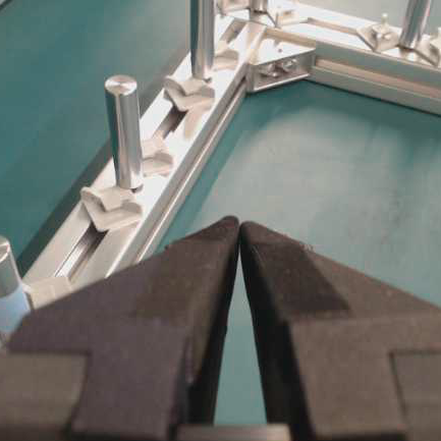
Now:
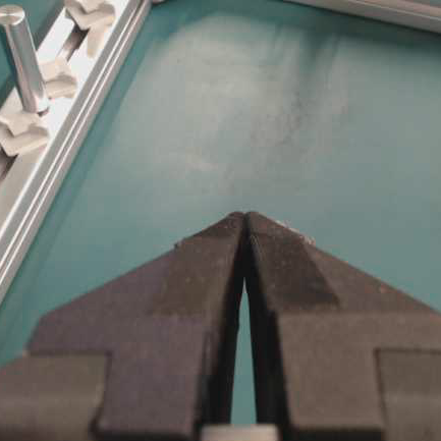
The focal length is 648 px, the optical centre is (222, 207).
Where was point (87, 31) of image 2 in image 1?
[185, 112]
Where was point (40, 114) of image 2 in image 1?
[134, 191]
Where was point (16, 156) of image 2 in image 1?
[106, 232]
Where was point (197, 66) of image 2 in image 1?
[290, 158]
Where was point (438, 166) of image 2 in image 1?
out of view
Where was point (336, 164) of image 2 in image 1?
[439, 270]
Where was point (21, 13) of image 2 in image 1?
[132, 84]
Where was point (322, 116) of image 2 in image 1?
[422, 218]
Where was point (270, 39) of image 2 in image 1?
[366, 136]
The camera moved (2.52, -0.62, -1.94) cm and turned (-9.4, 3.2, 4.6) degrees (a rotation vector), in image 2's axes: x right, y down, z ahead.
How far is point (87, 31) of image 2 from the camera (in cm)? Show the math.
Same point in image 1: (185, 112)
Lens distortion: small
Without the rotation = (185, 112) rotated by (9.4, -3.2, -4.6) degrees = (134, 4)
Disparity in x = 134 - 87 = 47 px
Pixels from centre = 134 - 222 = -88 px
Depth = (focal length * move right - pixels from centre * move ahead) / disparity = (648 * 2.52 - (-88) * (-1.94)) / 47 = (1632.96 - 170.72) / 47 = 1462.24 / 47 = 31.1 cm
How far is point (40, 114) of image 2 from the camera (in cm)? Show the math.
Same point in image 1: (134, 191)
Lens distortion: small
Without the rotation = (134, 191) rotated by (9.4, -3.2, -4.6) degrees = (90, 92)
Disparity in x = 90 - 40 = 50 px
Pixels from centre = 90 - 222 = -132 px
Depth = (focal length * move right - pixels from centre * move ahead) / disparity = (648 * 2.52 - (-132) * (-1.94)) / 50 = (1632.96 - 256.08) / 50 = 1376.88 / 50 = 27.5 cm
